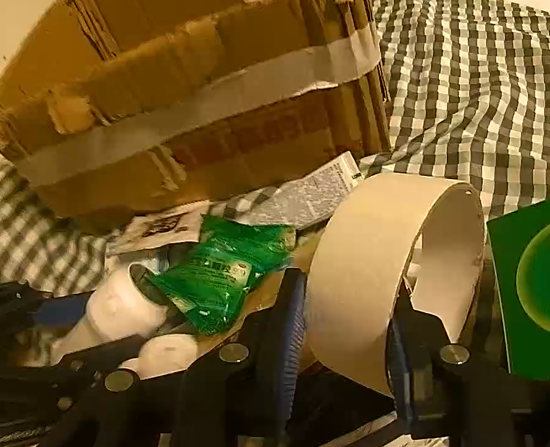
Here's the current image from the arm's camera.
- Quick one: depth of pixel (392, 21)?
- ~347 millimetres
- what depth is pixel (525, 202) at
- ~208 millimetres
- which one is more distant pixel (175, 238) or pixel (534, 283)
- pixel (175, 238)
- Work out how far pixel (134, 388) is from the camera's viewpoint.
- ~71 millimetres
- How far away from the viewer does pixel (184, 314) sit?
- ~204 millimetres
